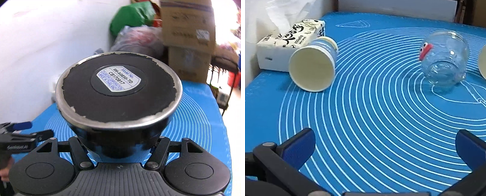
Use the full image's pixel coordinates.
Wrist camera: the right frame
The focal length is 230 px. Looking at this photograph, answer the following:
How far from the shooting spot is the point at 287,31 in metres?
0.36

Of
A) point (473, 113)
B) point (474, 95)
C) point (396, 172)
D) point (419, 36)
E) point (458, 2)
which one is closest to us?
point (396, 172)

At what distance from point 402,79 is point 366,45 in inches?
5.35

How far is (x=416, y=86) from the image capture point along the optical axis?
0.34 meters

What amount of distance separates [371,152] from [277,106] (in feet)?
0.49

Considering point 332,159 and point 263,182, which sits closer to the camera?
point 263,182

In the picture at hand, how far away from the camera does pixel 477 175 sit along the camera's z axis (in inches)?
2.73

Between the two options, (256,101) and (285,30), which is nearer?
(256,101)

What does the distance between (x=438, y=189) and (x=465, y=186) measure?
156 millimetres

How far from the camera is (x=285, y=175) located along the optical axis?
2.94 inches

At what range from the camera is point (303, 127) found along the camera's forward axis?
27.2 cm

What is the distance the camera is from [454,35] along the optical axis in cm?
31.2

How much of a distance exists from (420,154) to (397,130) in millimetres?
45

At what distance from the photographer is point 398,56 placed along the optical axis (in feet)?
1.36

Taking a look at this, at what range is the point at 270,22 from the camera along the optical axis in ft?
1.25

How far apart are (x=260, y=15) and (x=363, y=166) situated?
31.7 cm

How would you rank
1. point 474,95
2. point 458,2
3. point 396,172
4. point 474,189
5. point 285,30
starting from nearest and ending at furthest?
point 474,189 < point 396,172 < point 474,95 < point 285,30 < point 458,2

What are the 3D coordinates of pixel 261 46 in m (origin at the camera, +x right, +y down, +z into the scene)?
(-0.178, -0.083, 0.345)

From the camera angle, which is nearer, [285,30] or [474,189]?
[474,189]

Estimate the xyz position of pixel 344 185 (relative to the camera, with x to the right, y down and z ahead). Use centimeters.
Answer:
(-2.2, 8.7, 21.0)

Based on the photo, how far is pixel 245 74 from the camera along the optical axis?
353mm

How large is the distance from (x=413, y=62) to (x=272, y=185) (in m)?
0.36

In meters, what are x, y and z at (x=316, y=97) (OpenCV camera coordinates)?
(-0.070, 0.000, 0.318)
